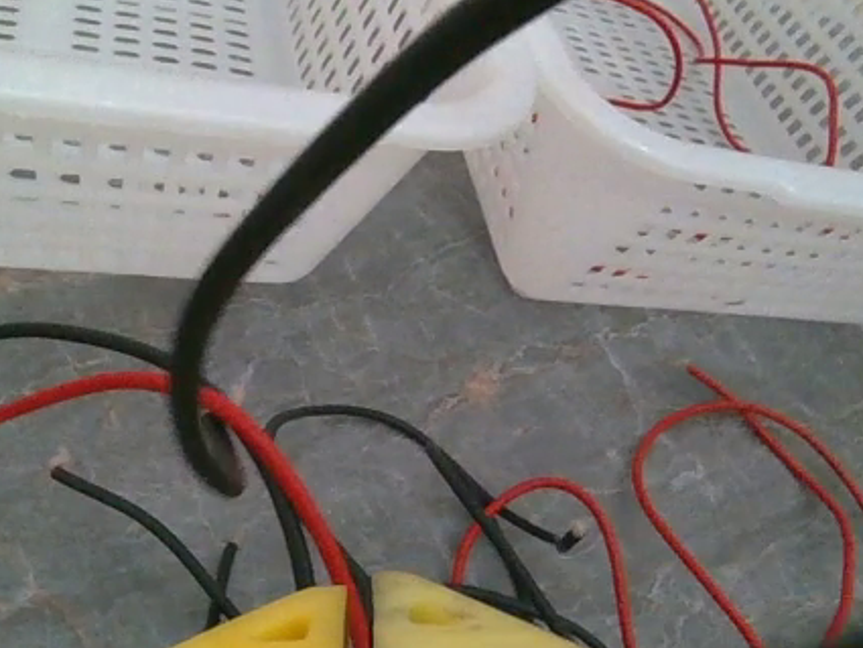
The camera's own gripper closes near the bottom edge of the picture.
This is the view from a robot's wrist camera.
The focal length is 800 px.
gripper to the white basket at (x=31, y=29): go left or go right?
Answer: Left
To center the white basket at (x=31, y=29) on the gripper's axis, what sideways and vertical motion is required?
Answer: Left by 5.4 in, up by 1.6 in
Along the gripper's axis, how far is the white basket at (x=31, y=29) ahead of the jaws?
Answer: 10.4 in
